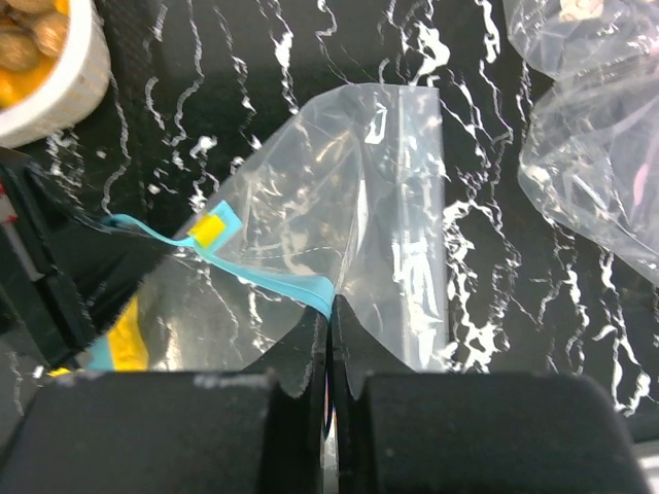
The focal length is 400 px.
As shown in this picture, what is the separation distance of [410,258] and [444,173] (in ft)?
0.259

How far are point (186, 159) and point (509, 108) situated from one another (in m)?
0.277

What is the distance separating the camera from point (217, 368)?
335 millimetres

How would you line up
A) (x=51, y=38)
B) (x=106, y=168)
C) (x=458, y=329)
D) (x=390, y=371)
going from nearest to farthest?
(x=390, y=371)
(x=51, y=38)
(x=106, y=168)
(x=458, y=329)

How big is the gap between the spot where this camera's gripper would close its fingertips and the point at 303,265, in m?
0.188

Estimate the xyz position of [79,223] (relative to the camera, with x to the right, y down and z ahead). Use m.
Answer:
(-0.114, -0.012, 0.180)

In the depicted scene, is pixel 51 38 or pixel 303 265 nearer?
pixel 51 38

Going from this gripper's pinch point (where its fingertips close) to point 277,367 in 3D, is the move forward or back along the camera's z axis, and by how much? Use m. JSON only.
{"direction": "back", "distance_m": 0.067}

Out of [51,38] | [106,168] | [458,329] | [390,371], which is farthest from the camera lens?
[458,329]

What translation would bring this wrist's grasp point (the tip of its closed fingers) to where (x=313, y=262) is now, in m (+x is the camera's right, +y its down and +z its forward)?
(-0.015, -0.010, 0.188)

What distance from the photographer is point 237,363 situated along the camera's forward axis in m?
0.337

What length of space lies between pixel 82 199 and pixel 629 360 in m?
0.498

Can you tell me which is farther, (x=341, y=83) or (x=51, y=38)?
(x=341, y=83)

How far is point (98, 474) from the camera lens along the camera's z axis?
0.096ft

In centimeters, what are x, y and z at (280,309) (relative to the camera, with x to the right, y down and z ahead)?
(-4.4, 4.8, 33.8)

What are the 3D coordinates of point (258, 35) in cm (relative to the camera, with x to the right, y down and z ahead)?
(-6.1, -17.6, 32.6)

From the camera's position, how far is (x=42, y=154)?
316 millimetres

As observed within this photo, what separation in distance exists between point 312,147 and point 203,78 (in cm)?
10.4

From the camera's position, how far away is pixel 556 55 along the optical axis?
294 mm

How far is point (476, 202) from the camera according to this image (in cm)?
34.9

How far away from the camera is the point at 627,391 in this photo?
37.0cm

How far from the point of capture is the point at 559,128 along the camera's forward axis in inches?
12.94

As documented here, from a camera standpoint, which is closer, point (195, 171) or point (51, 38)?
point (51, 38)

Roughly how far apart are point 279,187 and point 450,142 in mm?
151

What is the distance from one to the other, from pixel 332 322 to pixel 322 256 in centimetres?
22.4

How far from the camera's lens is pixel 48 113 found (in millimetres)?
237

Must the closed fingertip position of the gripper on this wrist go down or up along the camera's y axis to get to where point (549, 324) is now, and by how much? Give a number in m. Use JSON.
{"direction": "down", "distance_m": 0.047}
